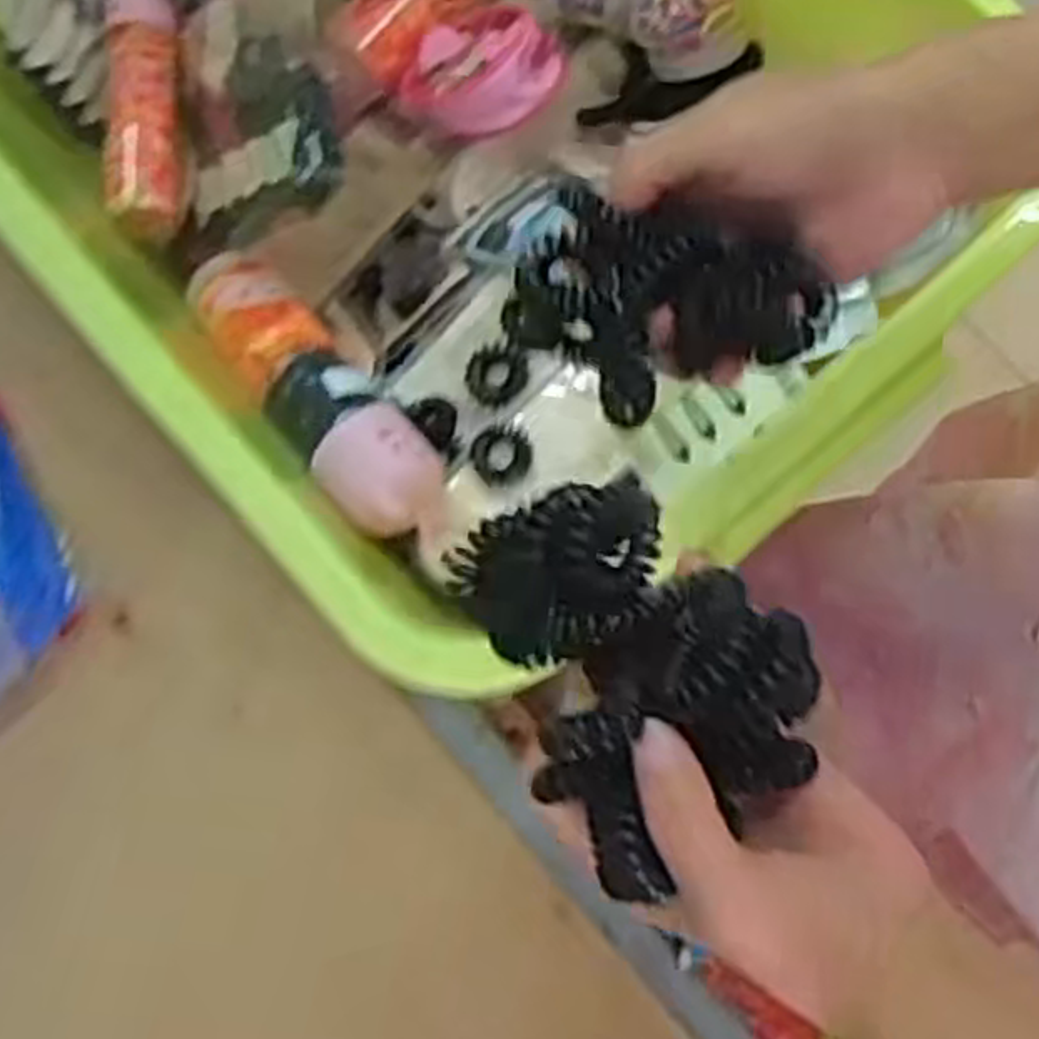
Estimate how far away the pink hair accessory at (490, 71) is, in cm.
70.4
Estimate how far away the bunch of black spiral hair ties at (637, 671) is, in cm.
32.8
